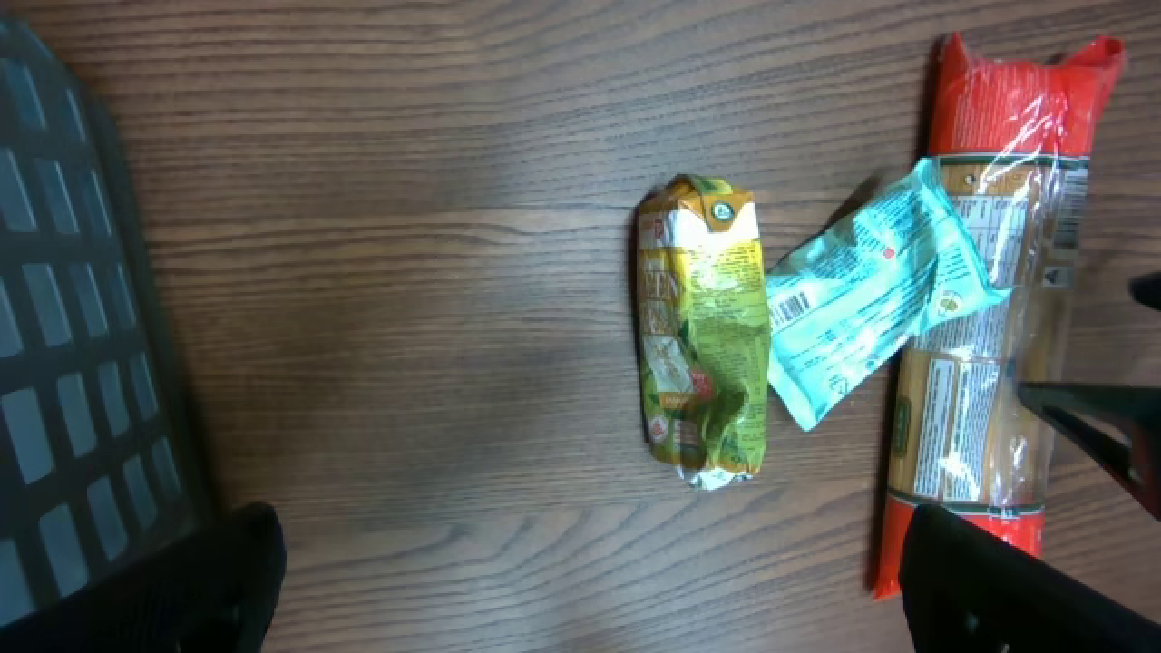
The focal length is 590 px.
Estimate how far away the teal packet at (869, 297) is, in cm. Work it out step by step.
Physical span: about 7.1 cm
Edges: (825, 232), (901, 345)
Apparent span = sqrt((901 - 825)^2 + (345 - 232)^2) = 136 px
Depth = focal length * physical span / apparent span = 590 * 7.1 / 136 = 30.8 cm
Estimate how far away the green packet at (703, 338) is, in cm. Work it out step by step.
Physical span: about 14.4 cm
Edges: (694, 175), (713, 489)
Apparent span = sqrt((713 - 694)^2 + (489 - 175)^2) = 315 px
Depth = focal length * physical span / apparent span = 590 * 14.4 / 315 = 27.0 cm
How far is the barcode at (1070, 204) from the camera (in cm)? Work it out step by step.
Physical span: about 3.8 cm
Edges: (1064, 246), (1077, 169)
Apparent span = sqrt((1077 - 1064)^2 + (246 - 169)^2) = 78 px
Depth = focal length * physical span / apparent span = 590 * 3.8 / 78 = 28.7 cm
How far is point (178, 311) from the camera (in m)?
0.278
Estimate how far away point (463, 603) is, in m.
0.315
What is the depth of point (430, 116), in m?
0.282
